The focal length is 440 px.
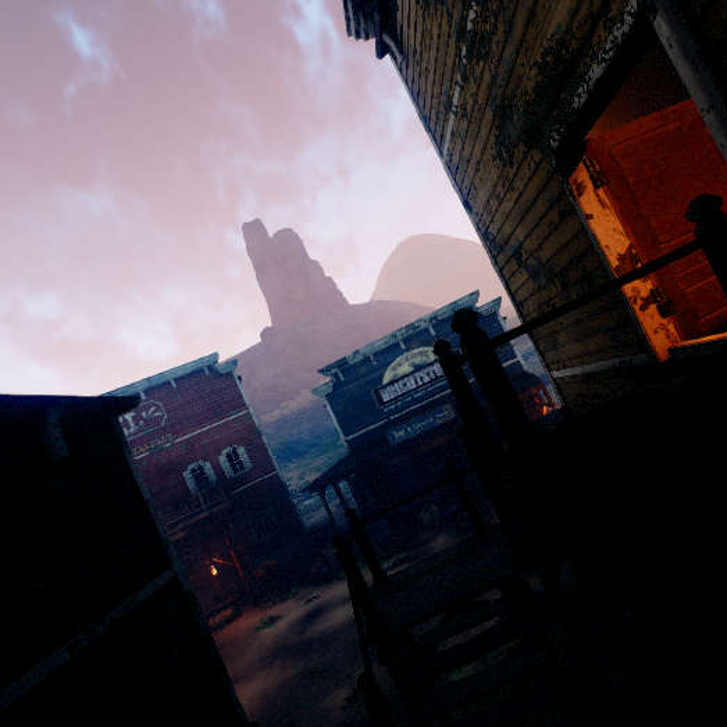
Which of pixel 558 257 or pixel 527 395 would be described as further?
pixel 527 395

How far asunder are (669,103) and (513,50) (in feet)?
16.2

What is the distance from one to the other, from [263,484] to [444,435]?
1181 centimetres

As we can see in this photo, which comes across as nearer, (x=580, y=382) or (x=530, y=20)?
(x=530, y=20)

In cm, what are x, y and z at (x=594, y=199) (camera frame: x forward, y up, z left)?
(412, 154, -218)

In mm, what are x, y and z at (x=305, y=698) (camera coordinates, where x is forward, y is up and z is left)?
(10895, -8366, 1444)

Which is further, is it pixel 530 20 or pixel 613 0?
pixel 530 20

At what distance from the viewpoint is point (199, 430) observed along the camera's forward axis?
2604cm

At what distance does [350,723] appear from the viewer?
9.14 meters

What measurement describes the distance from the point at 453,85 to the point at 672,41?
12.7 feet

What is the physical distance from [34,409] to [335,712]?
31.1 feet

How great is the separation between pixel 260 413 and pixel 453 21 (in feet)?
241

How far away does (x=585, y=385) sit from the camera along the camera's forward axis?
600 cm

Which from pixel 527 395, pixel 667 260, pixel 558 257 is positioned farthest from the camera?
pixel 527 395

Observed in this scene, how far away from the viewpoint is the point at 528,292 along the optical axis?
648 centimetres

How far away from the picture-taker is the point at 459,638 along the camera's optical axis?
1020 cm

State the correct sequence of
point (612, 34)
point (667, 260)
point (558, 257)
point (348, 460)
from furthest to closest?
point (348, 460), point (558, 257), point (612, 34), point (667, 260)

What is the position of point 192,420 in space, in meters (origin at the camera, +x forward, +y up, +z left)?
(26.10, -3.35, 9.78)

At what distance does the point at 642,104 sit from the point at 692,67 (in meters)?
6.17

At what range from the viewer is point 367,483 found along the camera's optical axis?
2315 cm

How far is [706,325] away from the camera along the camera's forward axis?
4.00 m

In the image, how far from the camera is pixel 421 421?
20555mm

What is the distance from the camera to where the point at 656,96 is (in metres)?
7.34
